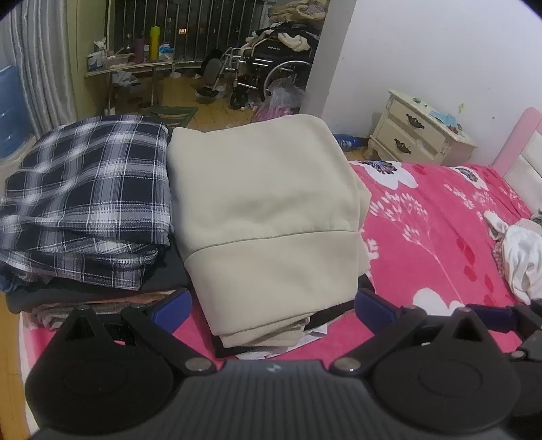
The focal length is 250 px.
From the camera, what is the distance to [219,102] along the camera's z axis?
1920 millimetres

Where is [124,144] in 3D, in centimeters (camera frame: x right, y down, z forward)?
(-16.2, -9.5, 22.4)

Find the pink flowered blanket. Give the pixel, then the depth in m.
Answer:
(440, 237), 0.516 m

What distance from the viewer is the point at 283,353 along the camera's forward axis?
291mm

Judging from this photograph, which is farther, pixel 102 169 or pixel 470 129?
pixel 470 129

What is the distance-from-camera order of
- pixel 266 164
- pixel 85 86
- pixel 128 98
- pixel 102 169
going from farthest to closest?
pixel 128 98 → pixel 85 86 → pixel 266 164 → pixel 102 169

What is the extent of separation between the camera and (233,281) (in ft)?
0.75

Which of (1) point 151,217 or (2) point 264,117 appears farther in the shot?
(2) point 264,117

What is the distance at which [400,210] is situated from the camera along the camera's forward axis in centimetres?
53.3

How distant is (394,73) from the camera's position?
1348mm

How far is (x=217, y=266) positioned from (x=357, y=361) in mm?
187

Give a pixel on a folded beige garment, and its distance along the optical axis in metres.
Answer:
(264, 210), 0.265 metres

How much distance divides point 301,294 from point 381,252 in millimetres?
256

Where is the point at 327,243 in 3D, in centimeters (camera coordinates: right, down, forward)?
(6.1, 1.3, 28.0)

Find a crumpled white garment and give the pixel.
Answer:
[521, 257]

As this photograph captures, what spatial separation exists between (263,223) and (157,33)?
1.63 metres

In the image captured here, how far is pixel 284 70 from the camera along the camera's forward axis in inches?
63.65

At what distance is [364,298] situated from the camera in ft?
0.41

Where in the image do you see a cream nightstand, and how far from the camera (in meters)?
[420, 135], 1.231 meters

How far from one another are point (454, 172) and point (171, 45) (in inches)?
119.16

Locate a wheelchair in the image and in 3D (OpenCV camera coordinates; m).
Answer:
(271,64), at (-0.021, -1.256, 1.570)

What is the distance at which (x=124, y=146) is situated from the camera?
0.22 metres
